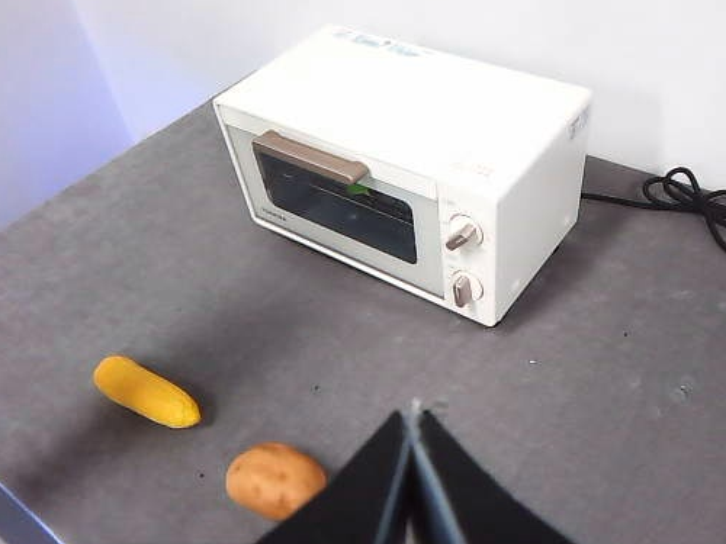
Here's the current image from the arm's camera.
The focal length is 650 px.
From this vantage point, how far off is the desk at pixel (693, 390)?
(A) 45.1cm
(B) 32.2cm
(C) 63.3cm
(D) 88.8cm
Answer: (C) 63.3cm
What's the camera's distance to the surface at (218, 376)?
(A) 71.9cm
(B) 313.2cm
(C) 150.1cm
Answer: (A) 71.9cm
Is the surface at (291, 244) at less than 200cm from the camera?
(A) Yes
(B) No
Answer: (A) Yes
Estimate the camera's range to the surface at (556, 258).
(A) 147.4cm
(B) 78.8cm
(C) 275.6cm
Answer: (B) 78.8cm
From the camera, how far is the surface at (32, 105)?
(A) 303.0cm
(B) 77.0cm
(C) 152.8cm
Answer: (C) 152.8cm
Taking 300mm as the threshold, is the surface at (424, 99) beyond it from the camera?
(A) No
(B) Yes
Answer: (B) Yes
